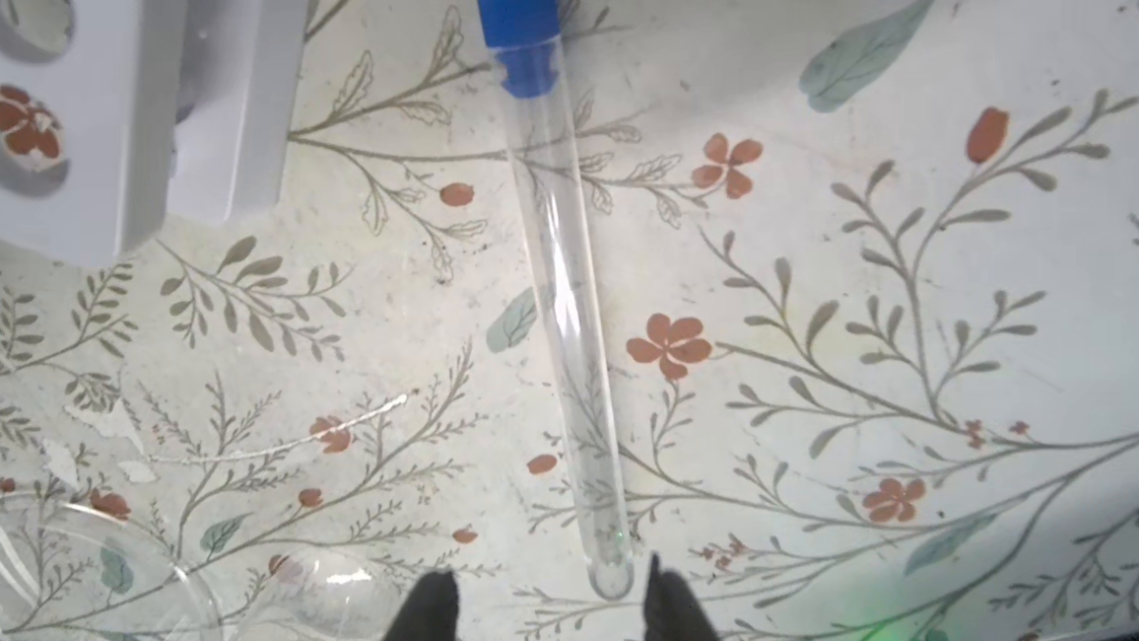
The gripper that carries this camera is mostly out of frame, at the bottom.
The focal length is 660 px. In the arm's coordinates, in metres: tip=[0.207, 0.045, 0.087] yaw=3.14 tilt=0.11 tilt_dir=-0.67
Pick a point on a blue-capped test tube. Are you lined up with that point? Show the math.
Blue-capped test tube: at (516, 7)
Where the gripper would land: (570, 314)
Gap right in the image ≈ -0.010 m
Gap up in the image ≈ 0.071 m
Image right, in the arm's axes = (cos(yaw), sin(yaw)) = (cos(3.14), sin(3.14)) = (-1.000, 0.002)
Image up, in the arm's axes = (-sin(yaw), cos(yaw)) = (-0.002, -1.000)
Move = gap right × image right + gap up × image up = -0.010 × (-1.000, 0.002) + 0.071 × (-0.002, -1.000) = (0.010, -0.071) m
Goal = tip + move = (0.207, 0.045) + (0.010, -0.071) = (0.217, -0.026) m
Distance to move = √(0.010² + (-0.071)²) = 0.072 m
Lined up (within 0.02 m)? 0.072 ≥ 0.02, so no
